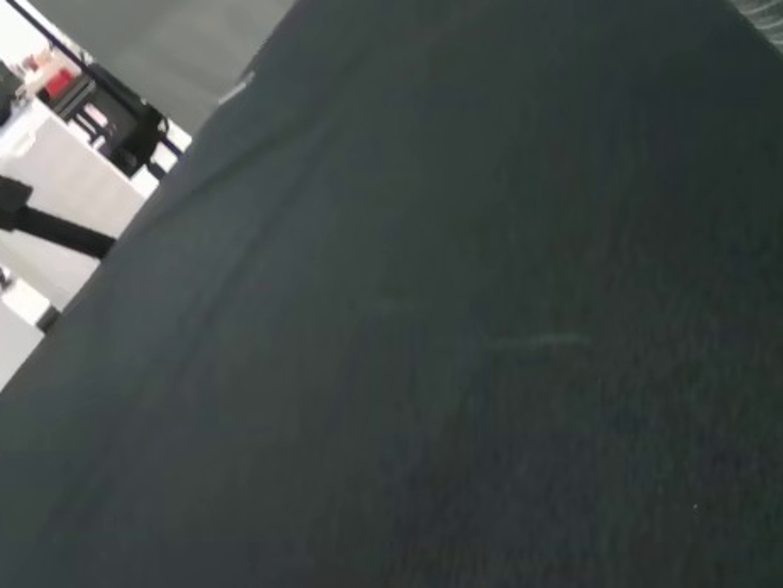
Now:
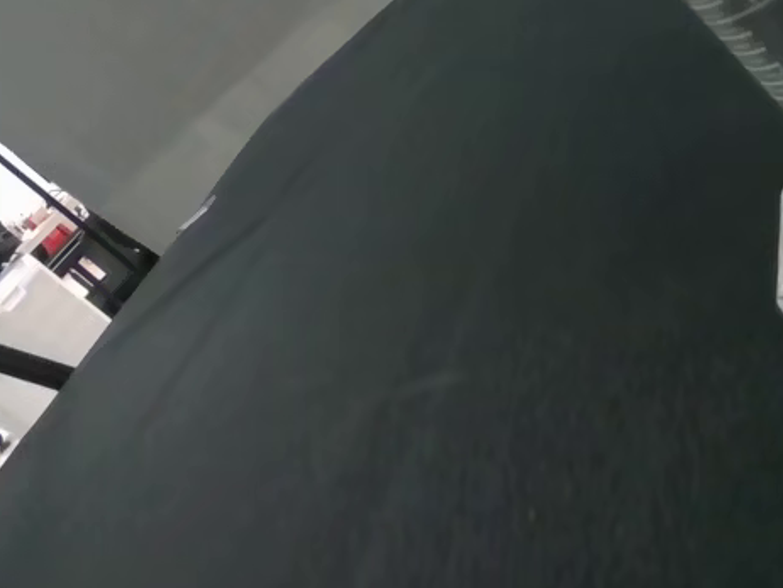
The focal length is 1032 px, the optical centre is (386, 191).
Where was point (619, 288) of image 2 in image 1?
[765, 277]
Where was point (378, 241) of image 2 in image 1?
[462, 166]
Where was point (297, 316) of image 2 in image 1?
[374, 232]
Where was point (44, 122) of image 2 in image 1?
out of view
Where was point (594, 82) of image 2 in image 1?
[709, 28]
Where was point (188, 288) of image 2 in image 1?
[237, 176]
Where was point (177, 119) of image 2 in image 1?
out of view
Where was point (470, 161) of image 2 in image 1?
[564, 94]
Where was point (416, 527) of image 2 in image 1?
[549, 494]
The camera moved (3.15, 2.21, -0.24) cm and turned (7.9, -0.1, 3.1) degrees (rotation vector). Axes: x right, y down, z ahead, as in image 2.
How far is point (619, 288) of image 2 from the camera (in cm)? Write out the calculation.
In image 1: (765, 277)
Lens distortion: small
With the camera's turn undone = (765, 277) rotated by (-7.9, 0.1, -3.1) degrees = (783, 402)
Parallax in x = 783 - 619 = 164 px
Pixels from centre = 783 - 386 = 397 px
Depth = (focal length × move right - pixels from centre × move ahead) / parallax = (1032 × 3.15 - 397 × (-0.24)) / 164 = (3250.8 - (-95.28)) / 164 = 3346.08 / 164 = 20.4 cm
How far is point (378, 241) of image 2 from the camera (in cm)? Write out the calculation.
In image 1: (462, 166)
Lens distortion: small
With the camera's turn undone = (462, 166) rotated by (-7.9, 0.1, -3.1) degrees = (467, 305)
Parallax in x = 467 - 378 = 89 px
Pixels from centre = 467 - 386 = 81 px
Depth = (focal length × move right - pixels from centre × move ahead) / parallax = (1032 × 3.15 - 81 × (-0.24)) / 89 = (3250.8 - (-19.44)) / 89 = 3270.24 / 89 = 36.7 cm
